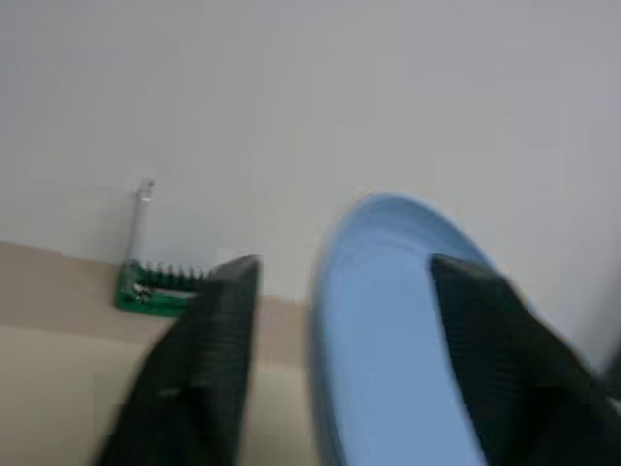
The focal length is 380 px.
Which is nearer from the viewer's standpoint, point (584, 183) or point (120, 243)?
point (120, 243)

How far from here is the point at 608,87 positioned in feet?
2.61

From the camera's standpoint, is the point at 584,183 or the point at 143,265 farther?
the point at 584,183

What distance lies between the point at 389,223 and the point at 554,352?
15.3 centimetres

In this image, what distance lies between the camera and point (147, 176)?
573mm

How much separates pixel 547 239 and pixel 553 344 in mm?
937

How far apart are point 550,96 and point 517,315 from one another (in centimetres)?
89.1

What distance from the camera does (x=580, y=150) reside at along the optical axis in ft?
2.68

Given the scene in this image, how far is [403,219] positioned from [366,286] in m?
0.06

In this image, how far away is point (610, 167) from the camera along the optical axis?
0.84 metres

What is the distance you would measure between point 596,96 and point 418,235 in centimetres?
83.3

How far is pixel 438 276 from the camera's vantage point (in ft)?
0.33

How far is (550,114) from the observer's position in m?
0.78

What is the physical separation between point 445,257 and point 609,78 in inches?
38.20

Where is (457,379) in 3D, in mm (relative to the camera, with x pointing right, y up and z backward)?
(34, -34, -89)

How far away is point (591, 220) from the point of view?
2.875ft

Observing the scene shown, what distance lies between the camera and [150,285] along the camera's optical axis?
54.0cm

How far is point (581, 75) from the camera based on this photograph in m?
0.78

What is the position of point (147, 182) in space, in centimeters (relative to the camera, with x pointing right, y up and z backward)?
(-24.3, 8.0, -57.2)

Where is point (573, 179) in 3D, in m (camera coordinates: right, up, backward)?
(0.581, 0.123, -0.832)
